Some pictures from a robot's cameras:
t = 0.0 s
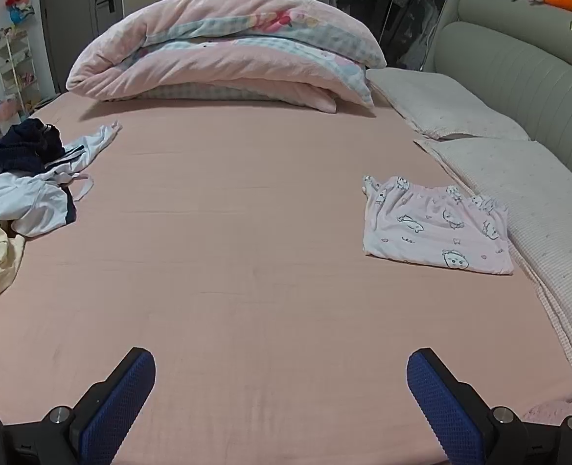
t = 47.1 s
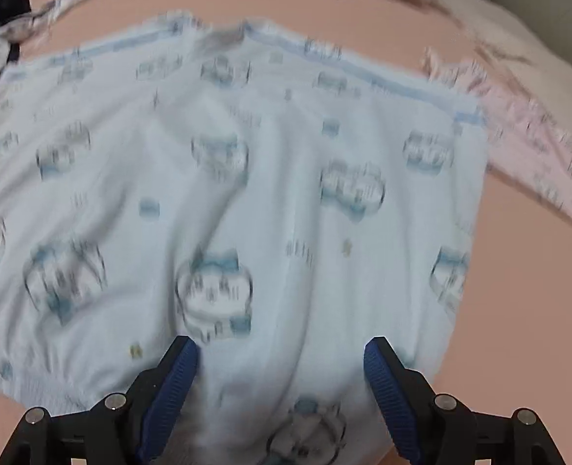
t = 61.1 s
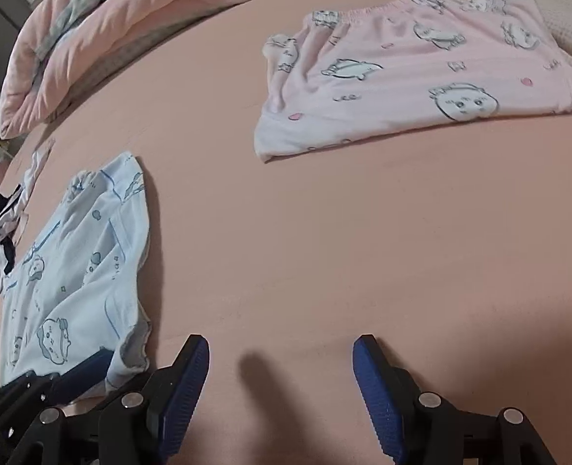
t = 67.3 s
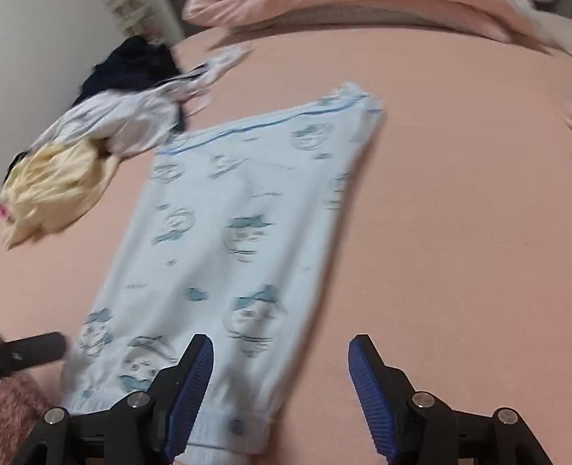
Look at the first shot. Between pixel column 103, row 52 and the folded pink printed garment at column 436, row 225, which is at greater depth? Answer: pixel column 103, row 52
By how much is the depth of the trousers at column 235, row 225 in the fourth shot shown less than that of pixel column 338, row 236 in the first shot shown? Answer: 20.7 cm
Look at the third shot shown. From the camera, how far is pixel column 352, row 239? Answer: 14.5 cm
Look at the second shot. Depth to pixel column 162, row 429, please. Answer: 6.7 cm
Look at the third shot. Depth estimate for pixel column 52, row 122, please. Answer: 74.5 cm
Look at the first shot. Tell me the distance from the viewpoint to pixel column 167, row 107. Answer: 77.9 cm
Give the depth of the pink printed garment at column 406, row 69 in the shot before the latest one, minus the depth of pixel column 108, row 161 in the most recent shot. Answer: -19.5 cm
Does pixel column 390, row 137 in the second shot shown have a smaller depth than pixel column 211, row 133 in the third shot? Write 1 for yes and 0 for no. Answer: 1
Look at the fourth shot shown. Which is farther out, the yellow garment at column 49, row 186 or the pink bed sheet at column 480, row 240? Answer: the yellow garment
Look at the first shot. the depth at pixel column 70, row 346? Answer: 26.9 cm
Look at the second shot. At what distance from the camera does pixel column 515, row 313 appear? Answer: 13.4 cm
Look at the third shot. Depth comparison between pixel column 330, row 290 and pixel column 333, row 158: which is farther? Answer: pixel column 333, row 158
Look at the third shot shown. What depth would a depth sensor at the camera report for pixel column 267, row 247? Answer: 16.1 cm
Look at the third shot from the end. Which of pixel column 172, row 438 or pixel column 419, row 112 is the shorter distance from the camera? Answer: pixel column 172, row 438
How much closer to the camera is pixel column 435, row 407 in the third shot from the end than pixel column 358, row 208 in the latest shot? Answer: 14.6 cm
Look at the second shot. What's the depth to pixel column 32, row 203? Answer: 12.6 cm
